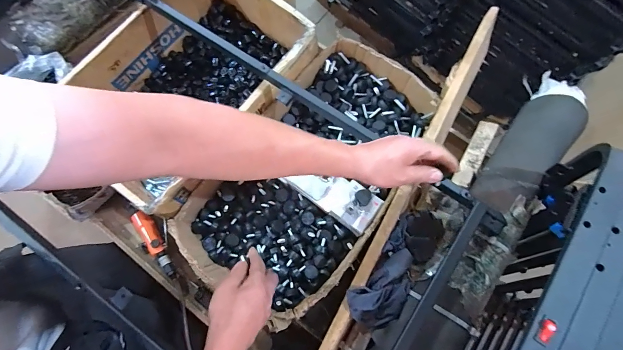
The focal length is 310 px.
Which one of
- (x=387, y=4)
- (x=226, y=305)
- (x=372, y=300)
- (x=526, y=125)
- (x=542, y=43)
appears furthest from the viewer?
(x=387, y=4)

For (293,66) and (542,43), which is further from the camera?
(542,43)

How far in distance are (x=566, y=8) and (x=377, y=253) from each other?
96.8 cm

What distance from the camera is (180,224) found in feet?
2.129

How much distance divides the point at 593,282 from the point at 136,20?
0.906 metres

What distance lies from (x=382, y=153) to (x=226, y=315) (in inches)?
12.36

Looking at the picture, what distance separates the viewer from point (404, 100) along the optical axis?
741 millimetres

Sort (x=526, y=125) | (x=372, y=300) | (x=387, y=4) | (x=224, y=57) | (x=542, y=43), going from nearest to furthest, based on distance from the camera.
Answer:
(x=372, y=300) < (x=526, y=125) < (x=224, y=57) < (x=542, y=43) < (x=387, y=4)

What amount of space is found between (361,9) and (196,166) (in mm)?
1540

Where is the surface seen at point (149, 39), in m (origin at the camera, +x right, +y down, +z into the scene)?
(-0.384, -0.319, 0.744)

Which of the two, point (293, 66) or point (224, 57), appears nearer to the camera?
point (293, 66)

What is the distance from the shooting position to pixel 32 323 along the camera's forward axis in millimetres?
317

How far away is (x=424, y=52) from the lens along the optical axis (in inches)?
55.35

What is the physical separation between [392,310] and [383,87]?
497 millimetres

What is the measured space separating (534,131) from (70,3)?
104.5 centimetres

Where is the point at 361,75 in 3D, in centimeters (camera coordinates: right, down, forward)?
(12.2, -24.5, 77.6)

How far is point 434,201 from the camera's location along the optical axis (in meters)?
0.622

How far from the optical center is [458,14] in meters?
1.160

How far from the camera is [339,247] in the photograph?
667 mm

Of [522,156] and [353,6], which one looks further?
[353,6]

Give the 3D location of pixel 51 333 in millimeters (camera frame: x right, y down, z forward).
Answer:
(-276, 168, 334)

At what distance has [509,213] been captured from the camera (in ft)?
1.812

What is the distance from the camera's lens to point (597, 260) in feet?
1.165
